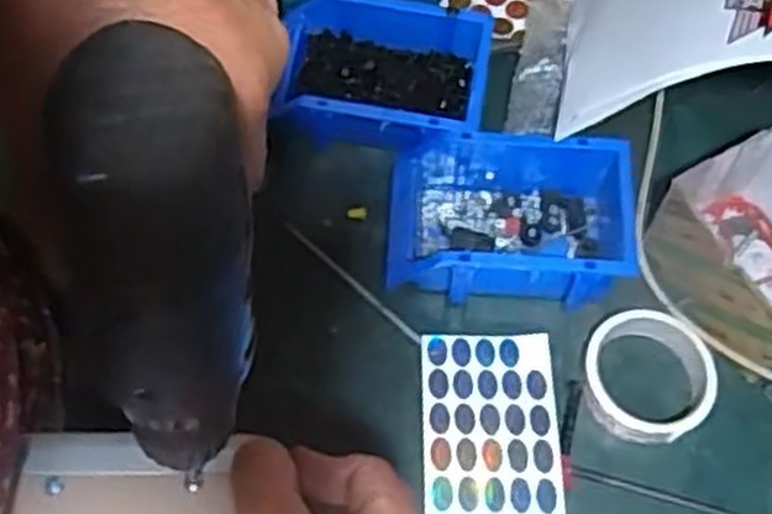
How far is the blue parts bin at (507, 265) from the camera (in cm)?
73.2
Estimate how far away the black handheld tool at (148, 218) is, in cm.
27.9
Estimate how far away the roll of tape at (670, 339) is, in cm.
68.6
